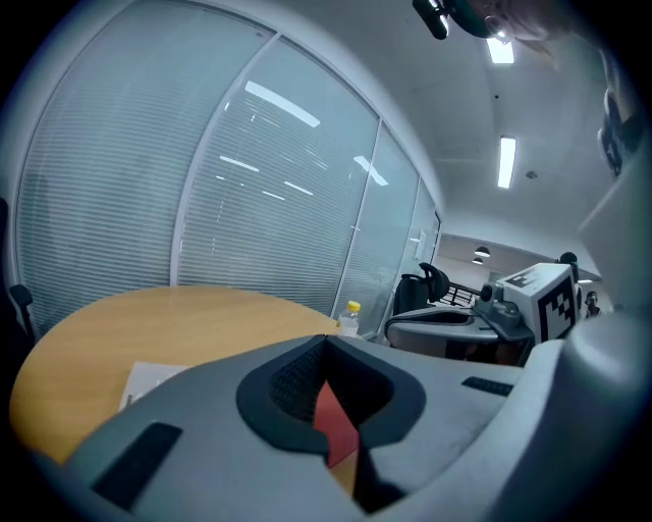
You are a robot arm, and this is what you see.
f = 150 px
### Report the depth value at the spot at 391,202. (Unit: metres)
approx. 1.47 metres

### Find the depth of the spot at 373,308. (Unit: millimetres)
approx. 1734 millimetres

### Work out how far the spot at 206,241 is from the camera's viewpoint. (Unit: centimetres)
approx. 61 centimetres

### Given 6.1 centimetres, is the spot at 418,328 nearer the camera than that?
no

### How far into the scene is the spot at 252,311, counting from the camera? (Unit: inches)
approx. 22 inches

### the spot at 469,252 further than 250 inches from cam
no

